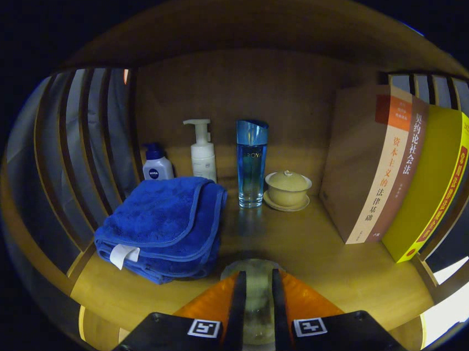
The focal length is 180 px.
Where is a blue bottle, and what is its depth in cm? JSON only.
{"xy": [253, 128], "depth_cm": 26.7}
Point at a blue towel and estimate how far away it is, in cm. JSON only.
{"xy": [164, 222], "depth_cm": 20.0}
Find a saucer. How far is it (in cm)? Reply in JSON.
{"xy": [302, 205], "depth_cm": 34.1}
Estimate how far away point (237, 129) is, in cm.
27.7
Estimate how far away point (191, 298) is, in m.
0.17
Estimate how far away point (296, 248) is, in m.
0.27
